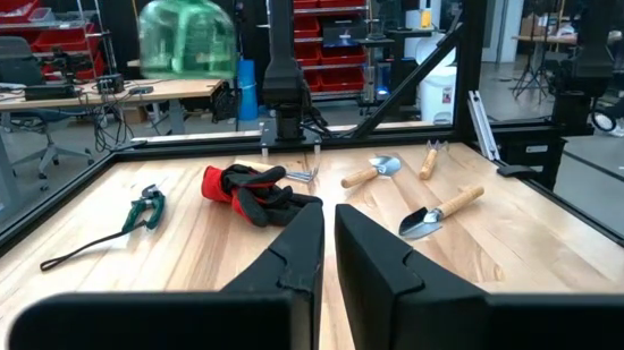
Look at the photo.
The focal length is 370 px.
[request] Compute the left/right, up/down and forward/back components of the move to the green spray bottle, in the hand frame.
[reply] Left 10.5 cm, then up 5.6 cm, then forward 23.7 cm.
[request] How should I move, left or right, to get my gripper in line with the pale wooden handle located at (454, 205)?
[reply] Right.
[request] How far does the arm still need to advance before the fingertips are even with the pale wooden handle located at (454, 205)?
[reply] Approximately 33.7 cm.
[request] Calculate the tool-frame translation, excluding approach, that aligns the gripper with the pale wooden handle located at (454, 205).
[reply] Right 19.6 cm, then down 16.6 cm.
